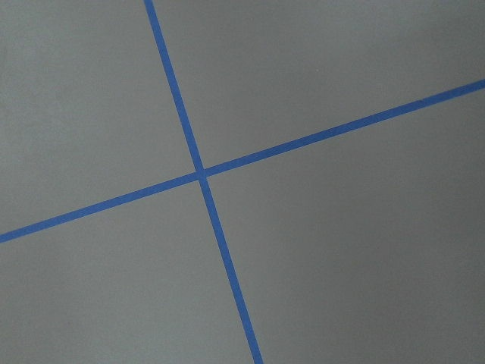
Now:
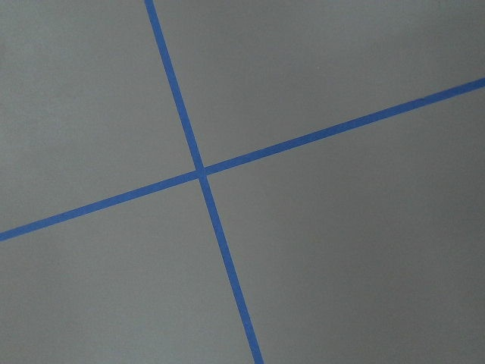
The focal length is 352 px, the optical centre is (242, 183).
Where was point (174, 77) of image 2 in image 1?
[174, 79]
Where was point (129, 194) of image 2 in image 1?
[130, 195]
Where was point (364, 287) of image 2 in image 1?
[364, 288]
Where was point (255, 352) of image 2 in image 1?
[255, 354]
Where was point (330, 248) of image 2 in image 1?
[330, 249]
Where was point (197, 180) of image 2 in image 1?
[197, 182]
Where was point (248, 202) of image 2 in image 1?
[248, 203]
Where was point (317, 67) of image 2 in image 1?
[317, 69]
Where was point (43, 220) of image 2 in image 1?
[44, 221]
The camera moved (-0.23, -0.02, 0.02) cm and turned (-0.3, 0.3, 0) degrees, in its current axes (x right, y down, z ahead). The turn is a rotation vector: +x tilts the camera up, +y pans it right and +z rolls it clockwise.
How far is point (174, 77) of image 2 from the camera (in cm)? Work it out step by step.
Match in image 1: (174, 79)
Lens distortion: small
With the camera's turn undone = (174, 79) rotated by (0.3, -0.3, 0) degrees = (172, 77)
Disparity in x = 172 - 174 = -2 px, too small to triangulate
Depth by eye ≈ 42.4 cm
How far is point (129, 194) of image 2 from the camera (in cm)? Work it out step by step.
Match in image 1: (130, 195)
Lens distortion: small
With the camera's turn undone = (130, 195) rotated by (0.3, -0.3, 0) degrees = (128, 193)
Disparity in x = 128 - 129 = -1 px, too small to triangulate
Depth by eye ≈ 42.6 cm
